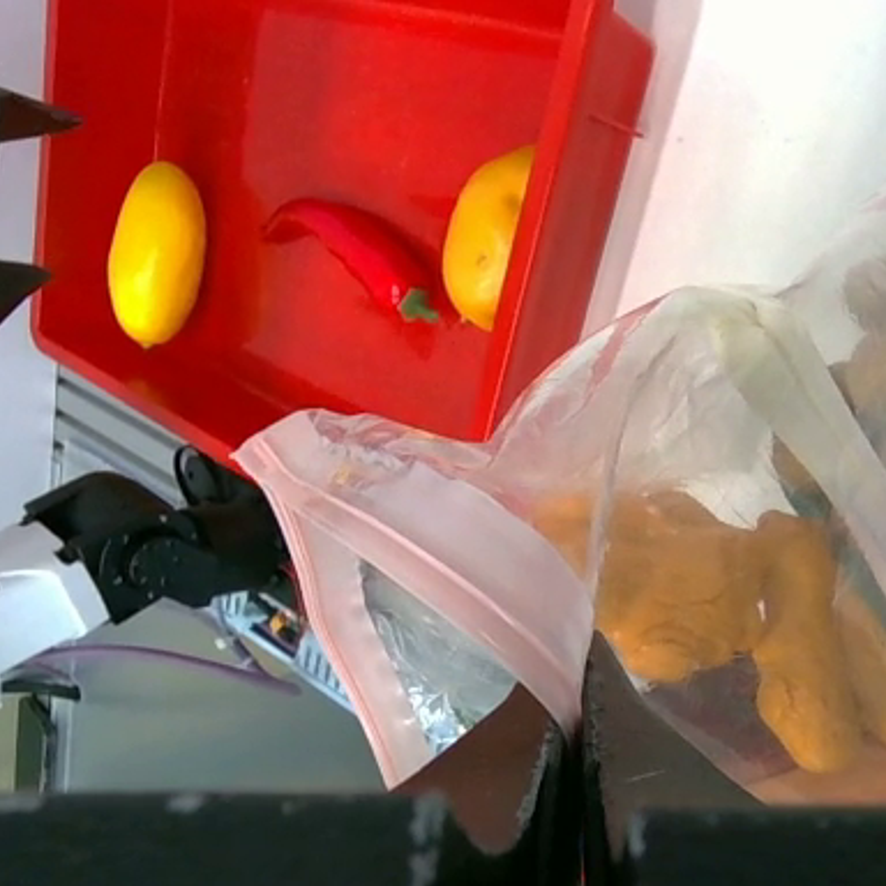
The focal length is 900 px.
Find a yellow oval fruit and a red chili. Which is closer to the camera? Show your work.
Yellow oval fruit: pixel (155, 266), depth ≈ 56.0 cm
Red chili: pixel (361, 241), depth ≈ 50.2 cm
Compare the depths: 50.2 < 56.0
Answer: red chili
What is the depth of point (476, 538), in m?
0.12
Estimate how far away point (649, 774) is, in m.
0.09
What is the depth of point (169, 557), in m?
0.55
